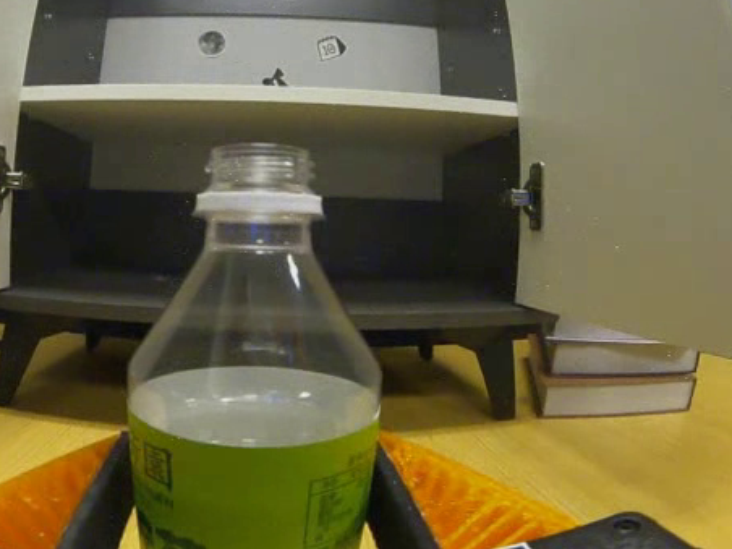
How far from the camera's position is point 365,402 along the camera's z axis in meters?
0.115

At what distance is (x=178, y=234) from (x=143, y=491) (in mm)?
547

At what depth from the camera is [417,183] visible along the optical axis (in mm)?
650

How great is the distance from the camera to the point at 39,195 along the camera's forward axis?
0.402 m

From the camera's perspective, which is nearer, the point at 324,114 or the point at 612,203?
the point at 612,203

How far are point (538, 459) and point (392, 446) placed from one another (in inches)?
12.43

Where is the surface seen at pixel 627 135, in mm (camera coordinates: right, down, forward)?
(173, -92, 292)

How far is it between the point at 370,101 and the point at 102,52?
42.4 centimetres

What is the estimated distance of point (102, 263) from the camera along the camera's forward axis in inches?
23.25

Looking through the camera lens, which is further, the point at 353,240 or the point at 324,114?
the point at 353,240

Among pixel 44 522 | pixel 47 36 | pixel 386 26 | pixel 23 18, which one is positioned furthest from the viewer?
pixel 386 26

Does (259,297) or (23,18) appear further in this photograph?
(23,18)

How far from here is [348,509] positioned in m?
0.114

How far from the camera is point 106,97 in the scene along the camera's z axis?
344mm

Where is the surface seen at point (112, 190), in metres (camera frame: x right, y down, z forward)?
(-0.313, -0.115, 0.579)

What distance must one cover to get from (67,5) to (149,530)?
1.824 ft

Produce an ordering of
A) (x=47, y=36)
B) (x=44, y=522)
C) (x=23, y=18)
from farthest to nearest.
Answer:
(x=47, y=36), (x=23, y=18), (x=44, y=522)

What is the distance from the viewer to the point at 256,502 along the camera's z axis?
3.92 inches

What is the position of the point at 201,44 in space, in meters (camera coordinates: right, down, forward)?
(-0.207, -0.343, 0.591)

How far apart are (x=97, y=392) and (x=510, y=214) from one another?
43.8 cm

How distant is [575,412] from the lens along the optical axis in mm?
477

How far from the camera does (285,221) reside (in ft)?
0.376

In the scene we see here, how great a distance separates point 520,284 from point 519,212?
0.069m
